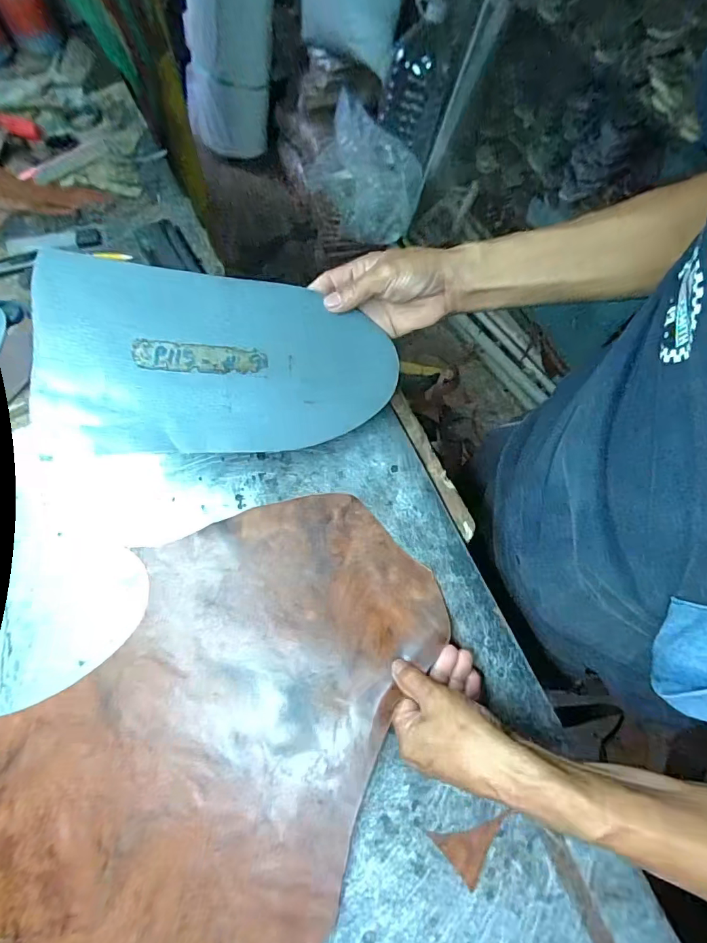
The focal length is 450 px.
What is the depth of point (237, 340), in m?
0.395
